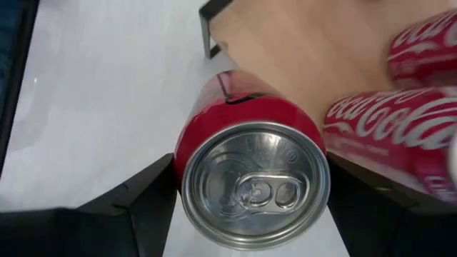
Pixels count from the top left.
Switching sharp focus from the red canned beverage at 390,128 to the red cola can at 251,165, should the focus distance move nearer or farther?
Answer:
nearer
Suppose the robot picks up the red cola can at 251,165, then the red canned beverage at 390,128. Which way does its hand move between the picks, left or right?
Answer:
right
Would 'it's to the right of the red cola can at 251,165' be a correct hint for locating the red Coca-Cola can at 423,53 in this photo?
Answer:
yes
